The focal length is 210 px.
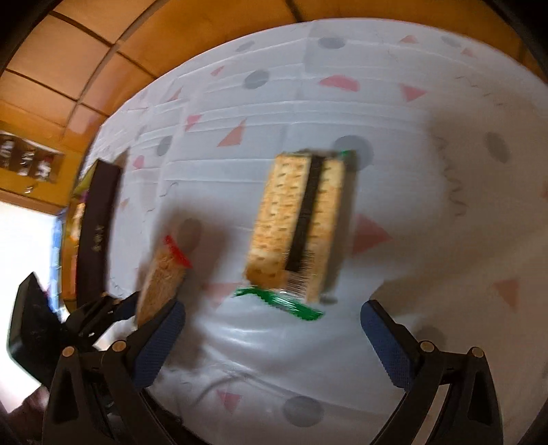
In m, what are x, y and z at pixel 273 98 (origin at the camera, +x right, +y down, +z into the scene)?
(0.001, -0.133, 0.168)

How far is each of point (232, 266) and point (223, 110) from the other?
6.46 inches

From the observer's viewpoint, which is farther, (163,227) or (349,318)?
(163,227)

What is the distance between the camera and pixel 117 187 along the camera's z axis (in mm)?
280

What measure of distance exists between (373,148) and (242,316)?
0.503ft

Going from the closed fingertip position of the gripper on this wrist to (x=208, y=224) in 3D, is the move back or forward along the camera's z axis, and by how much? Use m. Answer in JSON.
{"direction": "forward", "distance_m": 0.042}

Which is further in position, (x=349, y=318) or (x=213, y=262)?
(x=213, y=262)

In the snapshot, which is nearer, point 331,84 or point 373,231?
point 373,231

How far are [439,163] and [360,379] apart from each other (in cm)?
15.5

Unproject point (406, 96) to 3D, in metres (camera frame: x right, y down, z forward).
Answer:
(0.111, -0.118, 0.118)

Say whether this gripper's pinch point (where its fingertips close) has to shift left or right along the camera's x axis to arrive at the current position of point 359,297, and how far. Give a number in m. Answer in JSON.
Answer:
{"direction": "right", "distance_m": 0.052}

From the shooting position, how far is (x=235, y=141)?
0.576 feet

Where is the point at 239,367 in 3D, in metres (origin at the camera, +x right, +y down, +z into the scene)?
(-0.025, 0.098, 0.139)

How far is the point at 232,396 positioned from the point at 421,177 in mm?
218

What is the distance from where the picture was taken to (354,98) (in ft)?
0.449

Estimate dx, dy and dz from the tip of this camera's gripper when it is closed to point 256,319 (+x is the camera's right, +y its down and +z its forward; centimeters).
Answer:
(-1.2, 2.0, 1.2)

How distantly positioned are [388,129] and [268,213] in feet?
0.361

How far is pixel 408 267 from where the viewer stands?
10.8 centimetres

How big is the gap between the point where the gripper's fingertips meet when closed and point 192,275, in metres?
0.081

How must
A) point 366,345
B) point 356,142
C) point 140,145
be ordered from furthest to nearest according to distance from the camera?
point 140,145
point 356,142
point 366,345

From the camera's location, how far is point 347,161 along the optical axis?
0.439ft

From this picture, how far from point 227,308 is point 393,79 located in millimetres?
242

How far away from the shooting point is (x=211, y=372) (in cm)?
14.8

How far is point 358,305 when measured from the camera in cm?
11.7

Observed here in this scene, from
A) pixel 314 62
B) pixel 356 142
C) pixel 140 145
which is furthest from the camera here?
pixel 140 145

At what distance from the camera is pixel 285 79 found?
167mm

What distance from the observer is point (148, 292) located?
0.484 ft
